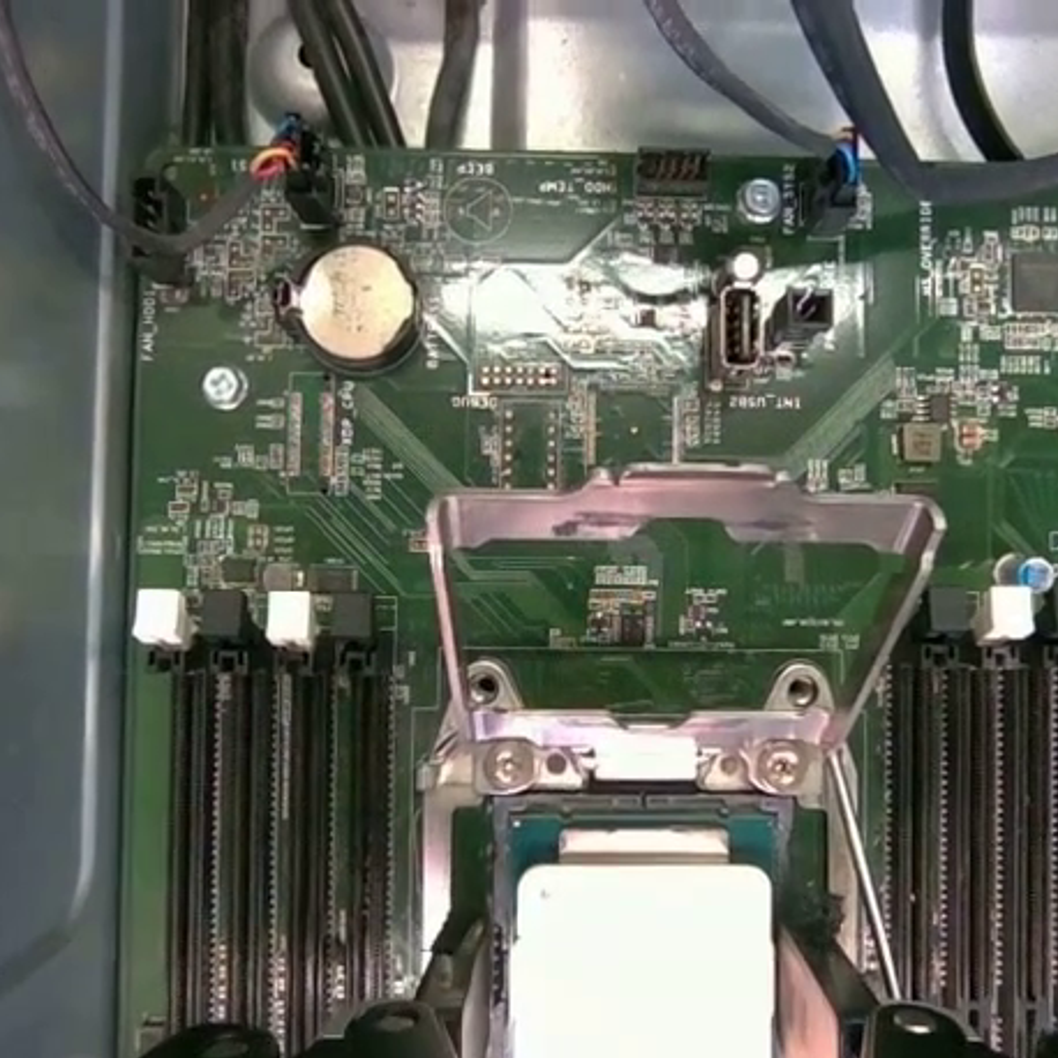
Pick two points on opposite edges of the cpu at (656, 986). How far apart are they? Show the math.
True size ≈ 4.3 cm
Opposite edges: (509, 986), (775, 986)
Size in the image = 775 - 509 = 266 px
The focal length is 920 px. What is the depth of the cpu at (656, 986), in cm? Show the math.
Depth = focal length * true size / size in the image = 920 * 4.3 / 266 = 14.9 cm
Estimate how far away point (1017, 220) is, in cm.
16.6
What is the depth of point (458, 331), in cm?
16.3
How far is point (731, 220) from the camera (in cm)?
16.5
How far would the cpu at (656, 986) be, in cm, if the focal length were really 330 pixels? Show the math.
Depth = focal length * true size / size in the image = 330 * 4.3 / 266 = 5.3 cm
